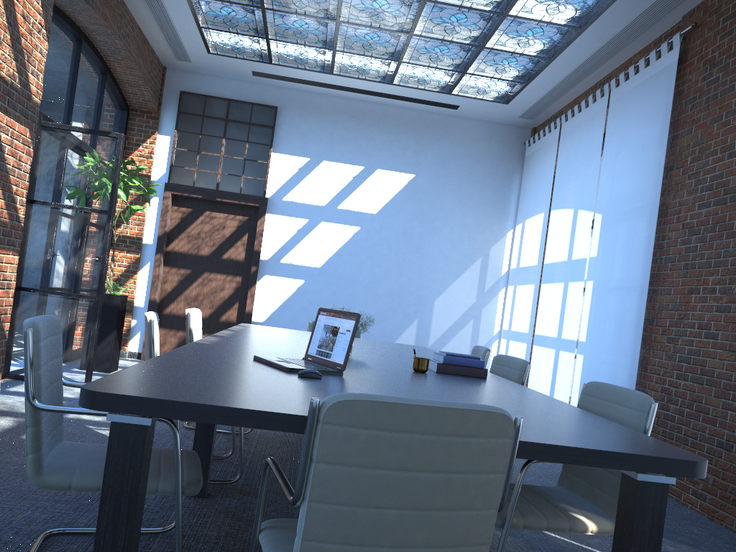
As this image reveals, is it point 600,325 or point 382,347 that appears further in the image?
point 600,325

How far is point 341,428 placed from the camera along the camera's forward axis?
147 cm

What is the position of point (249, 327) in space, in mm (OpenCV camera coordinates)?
(-1038, 227, 5559)

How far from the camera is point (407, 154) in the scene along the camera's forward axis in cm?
905

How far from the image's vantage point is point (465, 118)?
30.0 ft

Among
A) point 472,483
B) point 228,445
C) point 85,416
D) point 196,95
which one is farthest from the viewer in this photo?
point 196,95

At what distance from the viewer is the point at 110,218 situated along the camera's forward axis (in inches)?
240

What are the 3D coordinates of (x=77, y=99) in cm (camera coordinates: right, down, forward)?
(-320, -222, 701)

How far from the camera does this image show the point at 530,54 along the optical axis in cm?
677

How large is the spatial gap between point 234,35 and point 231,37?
0.10 meters

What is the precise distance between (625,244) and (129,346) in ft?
21.0

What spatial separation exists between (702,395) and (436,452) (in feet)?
12.5

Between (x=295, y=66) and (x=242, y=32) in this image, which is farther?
(x=295, y=66)

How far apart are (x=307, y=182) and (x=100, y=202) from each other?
11.0ft

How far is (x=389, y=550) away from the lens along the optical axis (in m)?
1.54

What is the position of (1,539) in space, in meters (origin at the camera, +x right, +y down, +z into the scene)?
(-1.48, 0.96, 2.56)

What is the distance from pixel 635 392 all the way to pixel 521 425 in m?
1.30

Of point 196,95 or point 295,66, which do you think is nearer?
point 295,66

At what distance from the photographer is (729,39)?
484cm

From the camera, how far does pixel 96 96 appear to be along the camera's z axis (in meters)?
7.57

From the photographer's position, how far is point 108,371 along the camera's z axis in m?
7.14

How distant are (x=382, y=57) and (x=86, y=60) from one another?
131 inches

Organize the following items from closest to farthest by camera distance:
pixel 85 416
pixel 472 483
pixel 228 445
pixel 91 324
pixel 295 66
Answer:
1. pixel 472 483
2. pixel 228 445
3. pixel 85 416
4. pixel 91 324
5. pixel 295 66
